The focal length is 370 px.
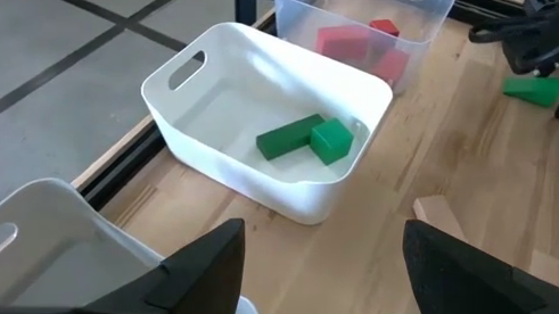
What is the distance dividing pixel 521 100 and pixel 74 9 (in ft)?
7.63

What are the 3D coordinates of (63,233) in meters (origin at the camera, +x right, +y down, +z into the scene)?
(-0.172, 0.061, 0.297)

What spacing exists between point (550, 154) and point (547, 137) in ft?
0.09

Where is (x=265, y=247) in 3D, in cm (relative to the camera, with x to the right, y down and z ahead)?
(-1.2, 7.9, 31.9)

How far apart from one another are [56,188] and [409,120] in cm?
35.2

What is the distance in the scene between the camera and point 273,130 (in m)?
0.38

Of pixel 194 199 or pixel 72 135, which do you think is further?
pixel 72 135

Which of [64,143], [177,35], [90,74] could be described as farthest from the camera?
[177,35]

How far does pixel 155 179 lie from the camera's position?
36.1cm

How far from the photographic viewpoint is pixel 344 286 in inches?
11.80

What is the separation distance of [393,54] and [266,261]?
0.852 ft

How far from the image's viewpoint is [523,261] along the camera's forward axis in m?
0.32

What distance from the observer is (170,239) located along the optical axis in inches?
12.67

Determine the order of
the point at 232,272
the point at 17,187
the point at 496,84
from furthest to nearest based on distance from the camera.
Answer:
the point at 17,187, the point at 496,84, the point at 232,272

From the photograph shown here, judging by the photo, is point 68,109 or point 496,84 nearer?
point 496,84

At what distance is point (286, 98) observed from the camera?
1.360ft

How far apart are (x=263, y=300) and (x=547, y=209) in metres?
0.29

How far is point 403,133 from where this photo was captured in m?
0.41

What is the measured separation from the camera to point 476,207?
35.0cm

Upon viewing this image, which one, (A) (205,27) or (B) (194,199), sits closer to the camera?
(B) (194,199)

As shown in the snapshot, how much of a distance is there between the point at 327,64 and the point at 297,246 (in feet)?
0.57

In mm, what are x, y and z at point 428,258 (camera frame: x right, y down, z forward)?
(37, 25, 88)

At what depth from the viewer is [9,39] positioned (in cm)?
192.9
